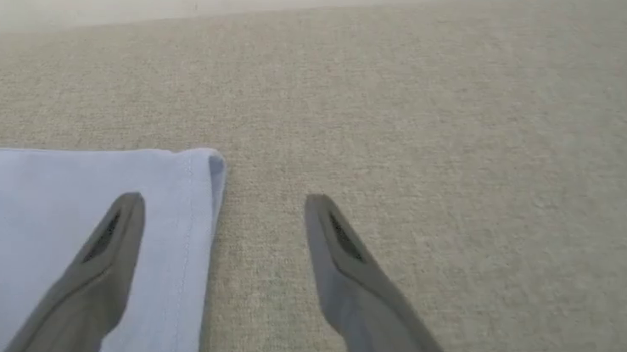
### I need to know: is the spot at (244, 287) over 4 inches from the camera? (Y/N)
Y

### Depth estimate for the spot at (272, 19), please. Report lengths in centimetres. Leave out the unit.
31.8

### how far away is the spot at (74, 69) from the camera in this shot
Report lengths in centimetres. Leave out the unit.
26.9

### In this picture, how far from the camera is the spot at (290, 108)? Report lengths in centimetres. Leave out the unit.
24.9

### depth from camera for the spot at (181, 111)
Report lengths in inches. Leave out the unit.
9.5

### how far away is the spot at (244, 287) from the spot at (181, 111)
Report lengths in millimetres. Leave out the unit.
118

